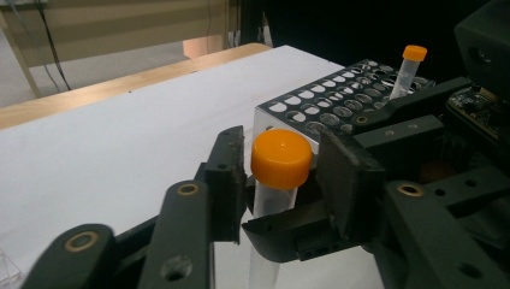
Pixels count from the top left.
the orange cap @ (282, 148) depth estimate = 9 centimetres
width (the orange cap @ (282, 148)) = 2 centimetres
